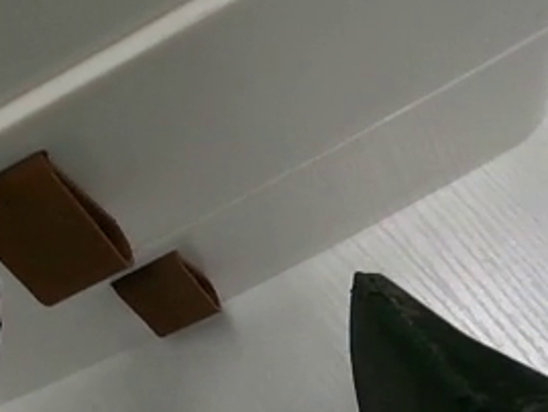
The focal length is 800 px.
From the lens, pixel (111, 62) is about 12.8 cm away.
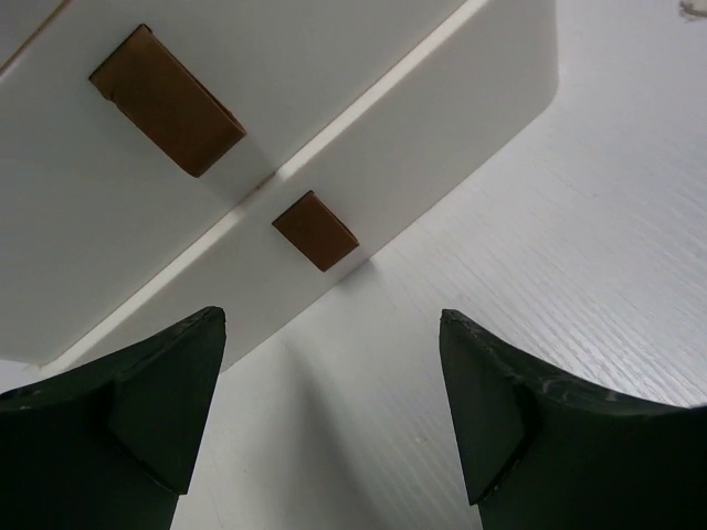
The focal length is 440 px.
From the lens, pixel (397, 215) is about 20.2 cm away.
